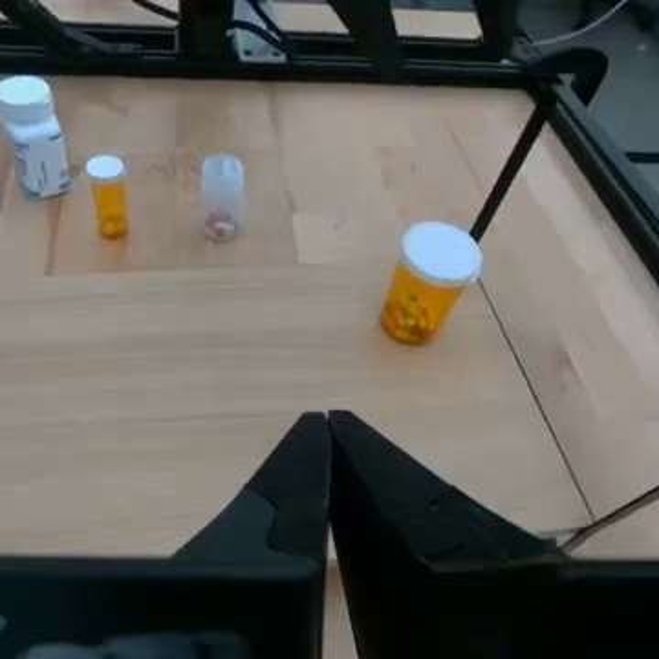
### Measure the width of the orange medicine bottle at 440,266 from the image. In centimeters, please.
4.0

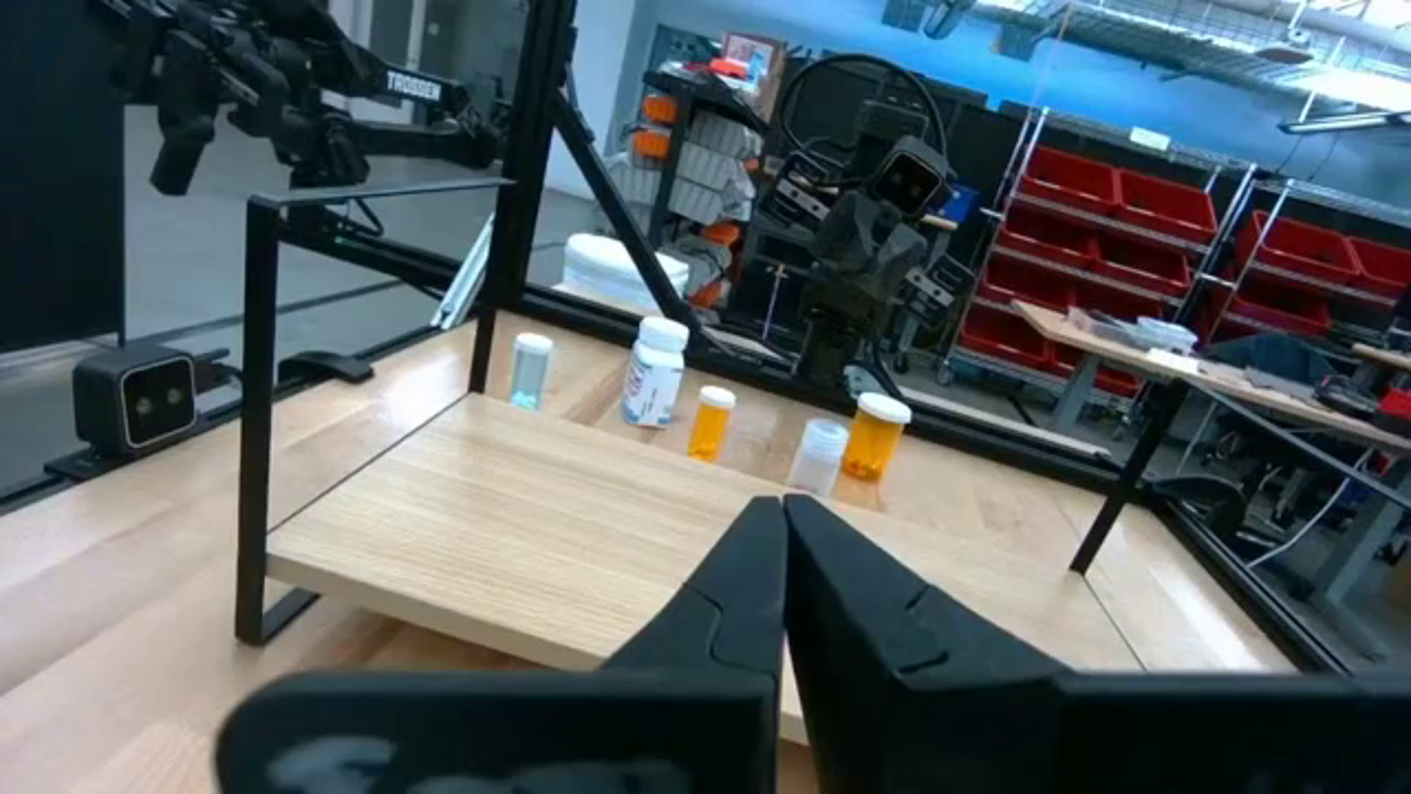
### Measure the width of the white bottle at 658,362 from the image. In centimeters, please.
4.4

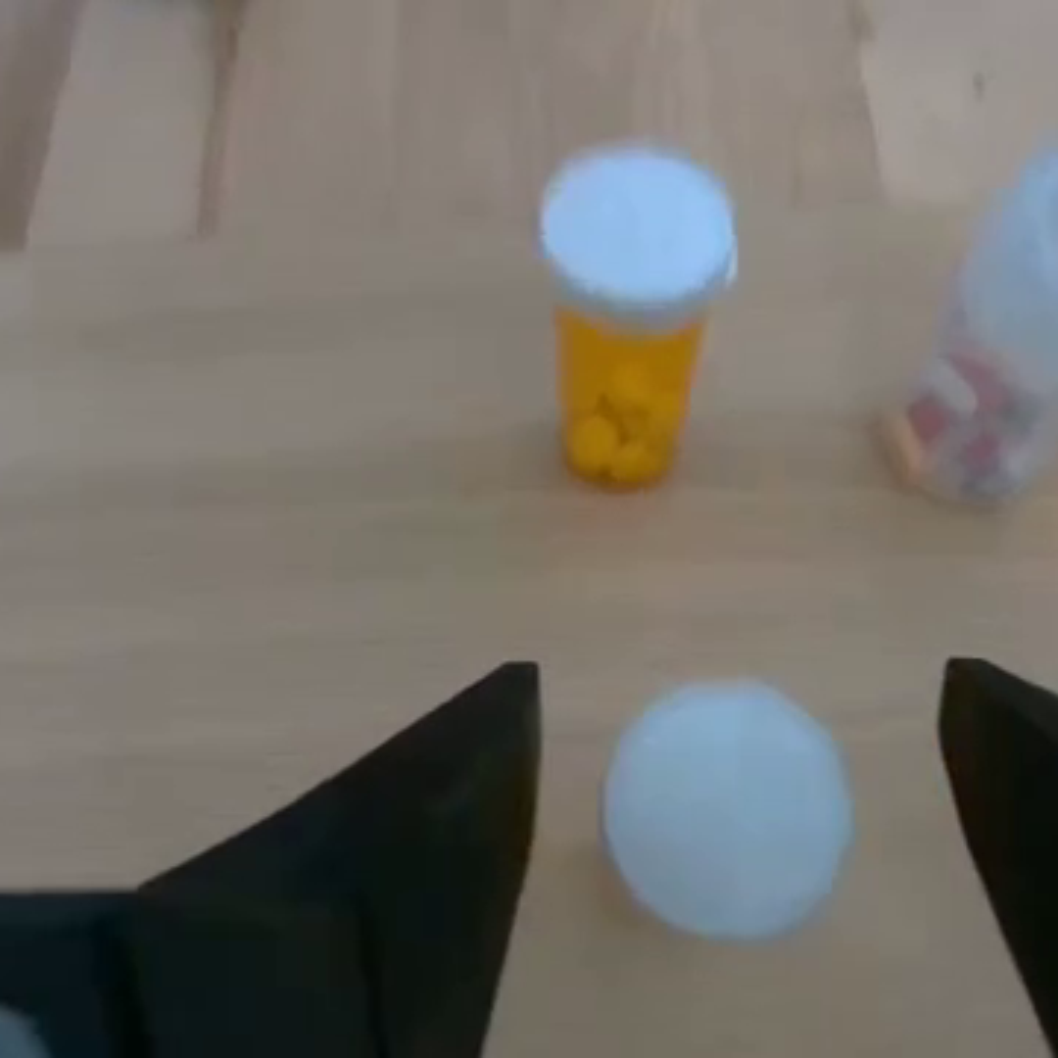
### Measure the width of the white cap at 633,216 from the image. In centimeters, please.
2.6

